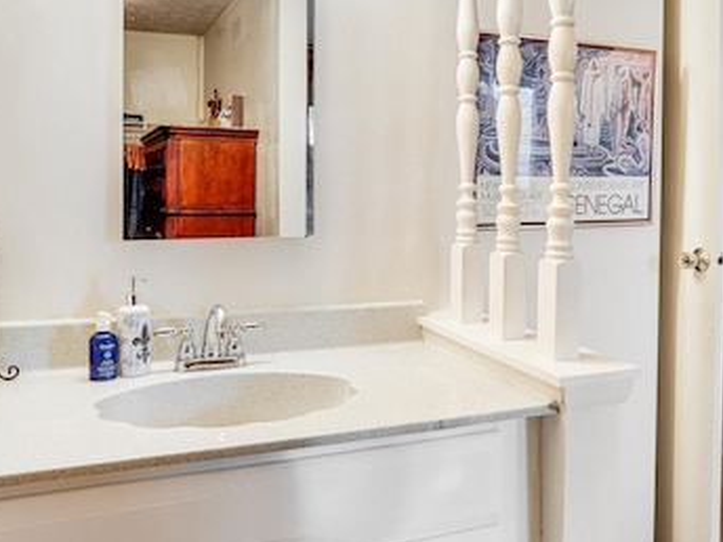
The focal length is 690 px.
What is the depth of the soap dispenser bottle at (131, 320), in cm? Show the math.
Endpoints: (133, 275), (138, 377)
True size ~ 22.1 cm
Apparent size = sqrt((138 - 133)**2 + (377 - 275)**2) = 102 px
Depth = focal length * true size / apparent size = 690 * 22.1 / 102 = 149.5 cm
